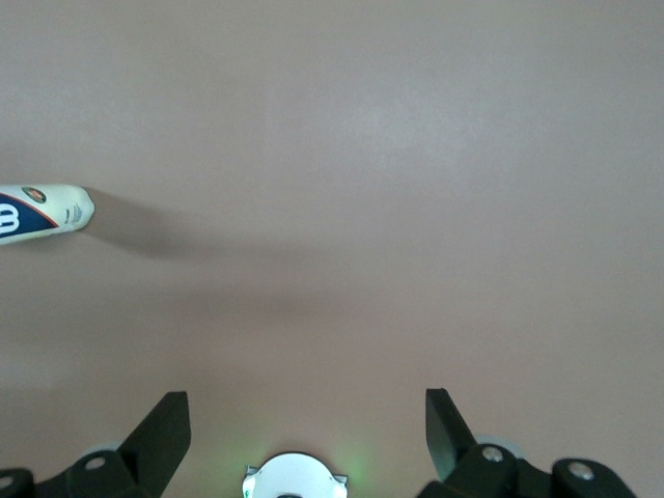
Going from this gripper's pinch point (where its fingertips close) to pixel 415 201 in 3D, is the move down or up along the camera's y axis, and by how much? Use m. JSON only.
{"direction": "up", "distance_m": 0.136}

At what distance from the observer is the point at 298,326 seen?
0.670 m

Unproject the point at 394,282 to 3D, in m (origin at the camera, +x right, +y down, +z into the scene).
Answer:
(0.098, 0.052, 0.654)

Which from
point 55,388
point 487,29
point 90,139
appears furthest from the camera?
point 55,388

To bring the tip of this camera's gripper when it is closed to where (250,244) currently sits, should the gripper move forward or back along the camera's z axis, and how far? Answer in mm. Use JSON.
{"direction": "forward", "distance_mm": 483}

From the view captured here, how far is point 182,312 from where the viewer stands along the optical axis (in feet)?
2.197

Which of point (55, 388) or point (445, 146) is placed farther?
point (55, 388)

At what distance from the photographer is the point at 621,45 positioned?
58.4cm

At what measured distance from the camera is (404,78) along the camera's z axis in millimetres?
598

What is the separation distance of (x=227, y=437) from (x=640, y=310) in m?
0.733

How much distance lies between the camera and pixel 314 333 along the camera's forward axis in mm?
671

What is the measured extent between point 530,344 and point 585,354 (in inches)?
3.75

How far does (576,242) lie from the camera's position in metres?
0.636

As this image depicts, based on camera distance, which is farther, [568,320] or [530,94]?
[568,320]

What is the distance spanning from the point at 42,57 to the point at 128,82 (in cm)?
13.3

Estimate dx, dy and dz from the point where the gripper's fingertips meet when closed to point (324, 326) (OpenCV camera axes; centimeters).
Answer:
(-0.6, 6.6, 50.5)

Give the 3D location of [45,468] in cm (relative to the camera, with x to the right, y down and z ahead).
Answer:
(-52.7, 39.7, 72.6)

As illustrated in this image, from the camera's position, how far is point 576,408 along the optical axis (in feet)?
2.252

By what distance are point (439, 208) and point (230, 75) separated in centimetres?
37.8

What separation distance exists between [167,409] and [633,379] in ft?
2.616

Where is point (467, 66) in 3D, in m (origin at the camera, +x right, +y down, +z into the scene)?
(0.198, -0.274, 0.594)

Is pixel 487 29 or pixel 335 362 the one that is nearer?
pixel 487 29

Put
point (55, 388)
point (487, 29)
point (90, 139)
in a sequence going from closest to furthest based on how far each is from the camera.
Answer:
point (487, 29) < point (90, 139) < point (55, 388)

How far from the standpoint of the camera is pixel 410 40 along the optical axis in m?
0.589

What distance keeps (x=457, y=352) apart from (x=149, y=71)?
0.661 meters

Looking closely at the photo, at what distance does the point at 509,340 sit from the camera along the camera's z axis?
667mm

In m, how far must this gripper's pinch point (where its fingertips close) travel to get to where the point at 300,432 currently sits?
0.602
